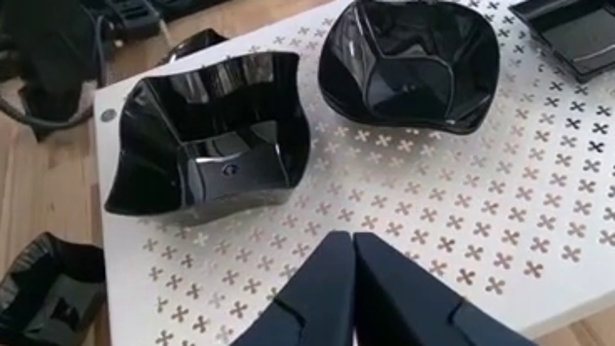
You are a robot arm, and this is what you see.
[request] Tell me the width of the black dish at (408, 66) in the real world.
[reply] roughly 8.3 centimetres
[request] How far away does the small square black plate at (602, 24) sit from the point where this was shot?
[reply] About 27.2 centimetres from the camera.
